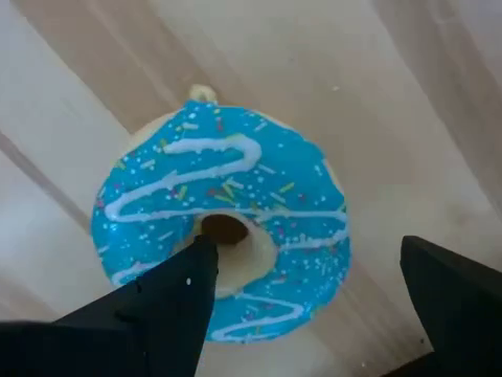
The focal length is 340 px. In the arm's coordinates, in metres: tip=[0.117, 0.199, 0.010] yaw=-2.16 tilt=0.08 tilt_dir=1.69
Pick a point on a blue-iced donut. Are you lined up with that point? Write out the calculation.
Blue-iced donut: at (222, 160)
Where the gripper would land: (312, 247)
Gap right in the picture ~ -0.024 m
Gap up in the picture ~ 0.032 m
Picture right, in the arm's axes = (cos(yaw), sin(yaw)) = (cos(-2.16), sin(-2.16)) = (-0.556, -0.831)
Picture up, in the arm's axes = (-sin(yaw), cos(yaw)) = (0.831, -0.556)
Move = gap right * picture right + gap up * picture up = -0.024 * (-0.556, -0.831) + 0.032 * (0.831, -0.556) = (0.040, 0.002) m
Goal = tip + move = (0.117, 0.199) + (0.040, 0.002) = (0.157, 0.201) m
Distance to move = sqrt(0.040**2 + 0.002**2) = 0.040 m
Lined up (within 0.02 m)? 0.040 >= 0.02, so no
